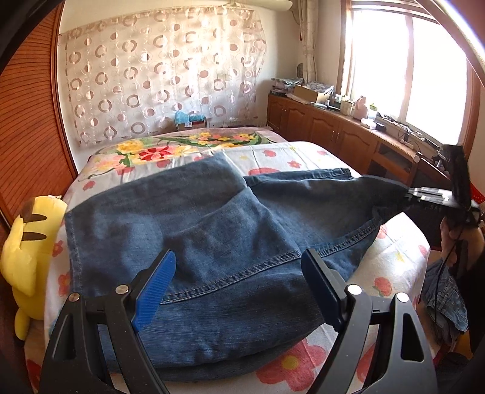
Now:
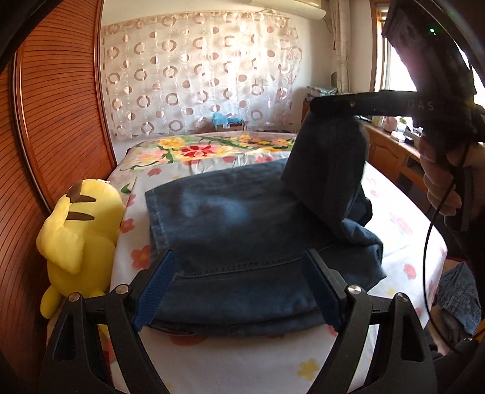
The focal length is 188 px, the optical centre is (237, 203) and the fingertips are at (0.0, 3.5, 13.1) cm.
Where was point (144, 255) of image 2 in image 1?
[67, 281]
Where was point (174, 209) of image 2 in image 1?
[87, 231]
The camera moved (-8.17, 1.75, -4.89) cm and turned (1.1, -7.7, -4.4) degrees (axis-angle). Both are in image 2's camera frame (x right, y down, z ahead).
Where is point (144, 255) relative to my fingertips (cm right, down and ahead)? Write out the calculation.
Match in image 1: (67, 281)
Lens distortion: too large to triangulate
Depth ≈ 23.0 cm
Right of the camera ≈ -12.8 cm
Down from the camera ≈ 7.2 cm
From the fingertips = (right, down, depth) - fingertips = (-12.8, 7.2, 23.0) - (0.0, 3.5, 13.1) = (-12.8, 3.7, 9.9) cm
Is that point where the fingertips would close? no
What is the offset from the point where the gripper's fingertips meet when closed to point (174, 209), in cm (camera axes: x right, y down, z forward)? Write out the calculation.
Match in image 1: (87, 231)
Lens distortion: too large to triangulate
Depth ≈ 25.8 cm
Right of the camera ≈ -9.0 cm
Down from the camera ≈ 0.9 cm
From the fingertips = (right, down, depth) - fingertips = (-9.0, 0.9, 25.8) - (0.0, 3.5, 13.1) = (-9.0, -2.6, 12.7) cm
Is that point where the fingertips would close? no
